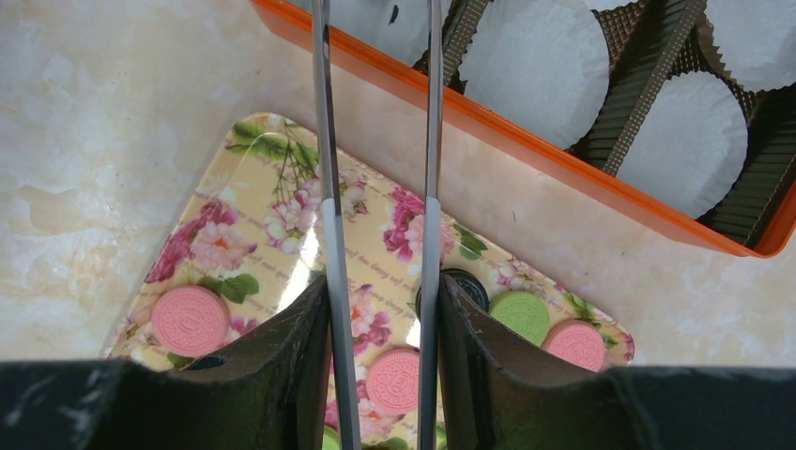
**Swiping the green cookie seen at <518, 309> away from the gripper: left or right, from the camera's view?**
Right

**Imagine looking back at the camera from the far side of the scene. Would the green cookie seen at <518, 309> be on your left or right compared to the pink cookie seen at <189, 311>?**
Left

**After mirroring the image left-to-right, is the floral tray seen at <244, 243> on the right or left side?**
Right

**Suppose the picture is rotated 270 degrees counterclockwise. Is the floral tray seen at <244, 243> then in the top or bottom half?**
Top

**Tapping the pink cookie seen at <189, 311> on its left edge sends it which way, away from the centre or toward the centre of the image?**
Toward the centre

